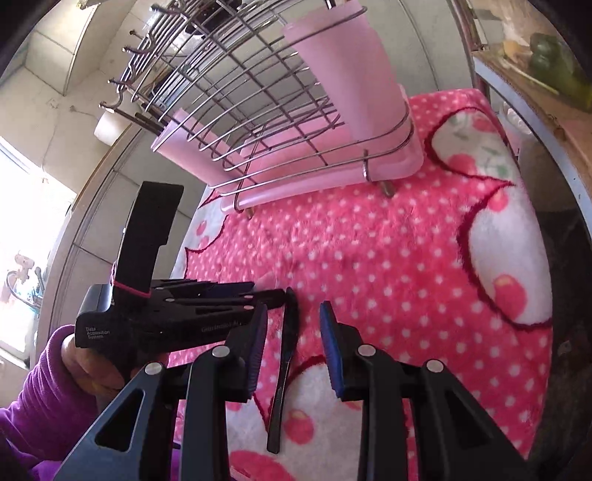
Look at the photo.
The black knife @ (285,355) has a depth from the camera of 18.9 cm.
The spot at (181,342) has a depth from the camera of 12.4 cm.
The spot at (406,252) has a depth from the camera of 16.8 cm.
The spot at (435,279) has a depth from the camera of 14.6 cm.
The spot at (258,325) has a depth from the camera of 10.1 cm.
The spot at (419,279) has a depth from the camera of 15.4 cm.
